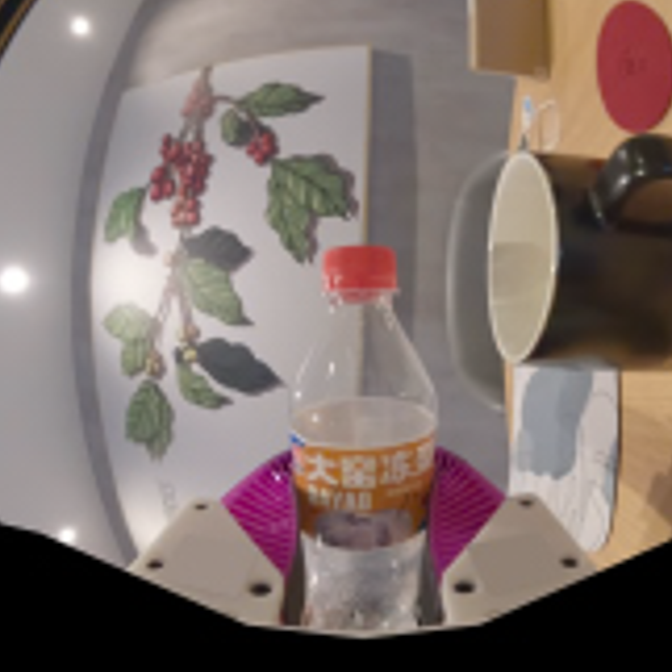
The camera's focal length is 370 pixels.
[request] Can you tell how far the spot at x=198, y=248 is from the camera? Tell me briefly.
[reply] Looks like 1.27 m.
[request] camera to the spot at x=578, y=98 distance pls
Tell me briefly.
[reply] 0.19 m or so.
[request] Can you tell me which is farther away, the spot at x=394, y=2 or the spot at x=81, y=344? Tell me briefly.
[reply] The spot at x=81, y=344 sits farther back.
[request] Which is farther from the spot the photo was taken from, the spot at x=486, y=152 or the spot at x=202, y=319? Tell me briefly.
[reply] The spot at x=202, y=319 is farther.
